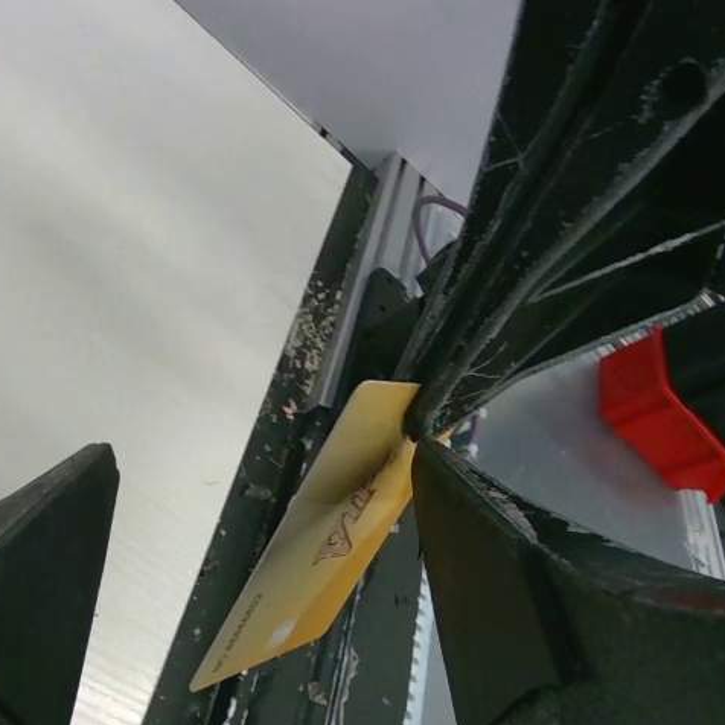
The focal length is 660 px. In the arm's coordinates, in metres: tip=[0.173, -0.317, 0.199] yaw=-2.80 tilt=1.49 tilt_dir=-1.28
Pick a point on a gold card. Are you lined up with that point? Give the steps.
Gold card: pixel (352, 498)
Going straight down, the gripper lands at: (13, 619)
Error right in the picture ~ 0.024 m
Error up in the picture ~ -0.007 m, after correcting for the viewing angle (in raw pixels, the point is above the landing spot)
Picture right, in the arm's axes = (cos(yaw), sin(yaw)) = (cos(-2.80), sin(-2.80)) = (-0.942, -0.335)
Picture up, in the arm's axes = (-sin(yaw), cos(yaw)) = (0.335, -0.942)
Move = error right * picture right + error up * picture up = 0.024 * (-0.942, -0.335) + (-0.007) * (0.335, -0.942) = (-0.025, -0.001) m
Target = tip + move = (0.173, -0.317) + (-0.025, -0.001) = (0.148, -0.318) m
Length of the move = sqrt((-0.025)**2 + (-0.001)**2) = 0.025 m
Lined up (within 0.02 m)? 0.025 >= 0.02, so no
